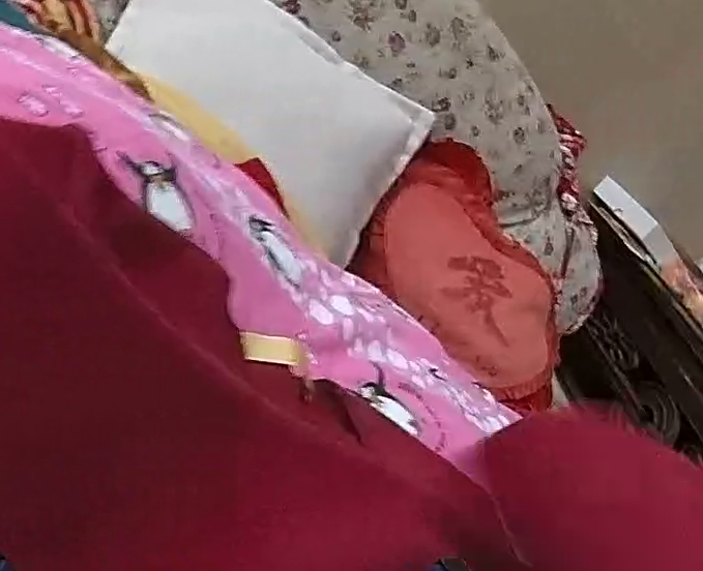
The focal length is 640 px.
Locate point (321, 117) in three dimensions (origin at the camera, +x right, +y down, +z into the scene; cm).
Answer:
(-2.8, -19.0, 70.4)

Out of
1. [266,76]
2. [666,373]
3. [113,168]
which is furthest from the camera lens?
[666,373]

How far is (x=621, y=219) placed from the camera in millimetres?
1396

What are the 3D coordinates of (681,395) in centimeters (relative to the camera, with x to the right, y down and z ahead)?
(65.0, 17.7, 111.1)

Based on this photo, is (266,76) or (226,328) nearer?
(226,328)

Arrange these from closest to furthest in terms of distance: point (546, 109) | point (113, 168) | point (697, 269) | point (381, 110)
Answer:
point (113, 168) → point (381, 110) → point (546, 109) → point (697, 269)

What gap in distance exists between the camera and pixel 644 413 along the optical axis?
115.7 cm

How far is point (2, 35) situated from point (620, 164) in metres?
1.416

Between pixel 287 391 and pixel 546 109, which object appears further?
pixel 546 109

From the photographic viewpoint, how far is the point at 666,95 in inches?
53.14

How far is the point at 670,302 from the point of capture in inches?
47.57

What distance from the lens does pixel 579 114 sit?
52.40 inches

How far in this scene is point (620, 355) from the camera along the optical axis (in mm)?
1257

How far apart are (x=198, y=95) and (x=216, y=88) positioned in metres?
0.023

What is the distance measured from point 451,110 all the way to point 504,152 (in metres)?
0.122

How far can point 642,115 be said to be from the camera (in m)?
1.371

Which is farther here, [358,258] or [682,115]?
[682,115]

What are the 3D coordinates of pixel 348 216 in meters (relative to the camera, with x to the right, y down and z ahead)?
(-0.002, -0.081, 0.755)

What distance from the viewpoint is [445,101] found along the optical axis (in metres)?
0.889

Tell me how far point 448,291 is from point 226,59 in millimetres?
401

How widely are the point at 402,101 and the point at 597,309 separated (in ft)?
2.516

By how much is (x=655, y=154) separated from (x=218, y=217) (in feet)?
4.732

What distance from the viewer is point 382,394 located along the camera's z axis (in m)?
0.394
